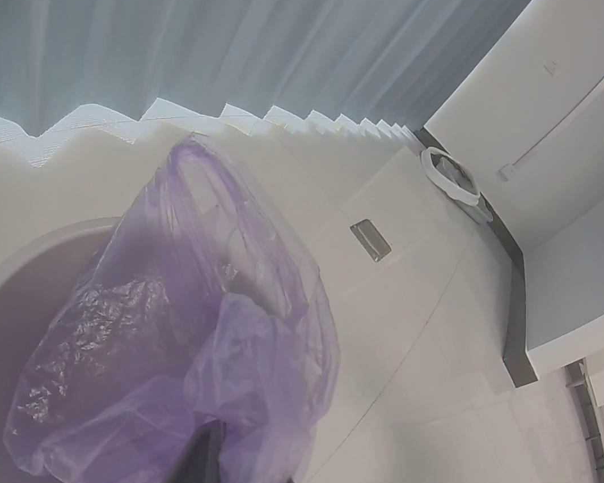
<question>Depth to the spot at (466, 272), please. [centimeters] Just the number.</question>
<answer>117.2</answer>
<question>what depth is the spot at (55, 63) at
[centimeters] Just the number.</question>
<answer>33.7</answer>
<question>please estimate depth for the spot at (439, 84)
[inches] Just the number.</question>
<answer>60.0</answer>
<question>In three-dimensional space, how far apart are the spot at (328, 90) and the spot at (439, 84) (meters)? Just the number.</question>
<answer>0.914</answer>
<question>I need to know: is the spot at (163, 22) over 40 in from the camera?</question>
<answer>no</answer>
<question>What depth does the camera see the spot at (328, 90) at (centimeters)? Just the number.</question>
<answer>100.4</answer>
